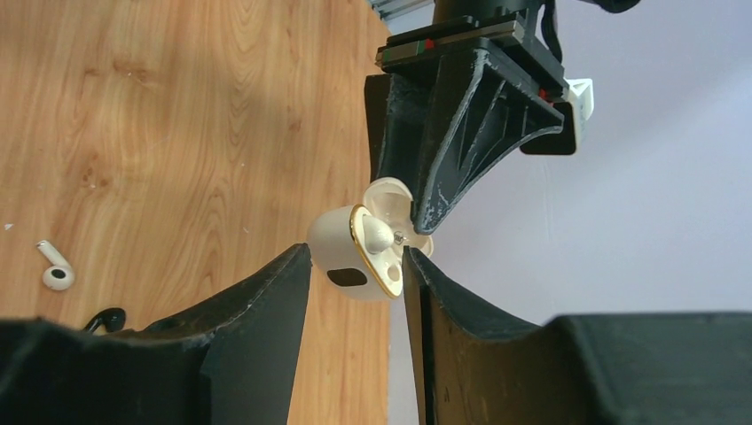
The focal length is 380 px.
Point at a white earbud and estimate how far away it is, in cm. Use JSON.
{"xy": [58, 276], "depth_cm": 23.6}
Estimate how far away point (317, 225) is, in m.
0.168
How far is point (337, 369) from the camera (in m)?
0.468
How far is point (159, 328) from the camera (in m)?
0.071
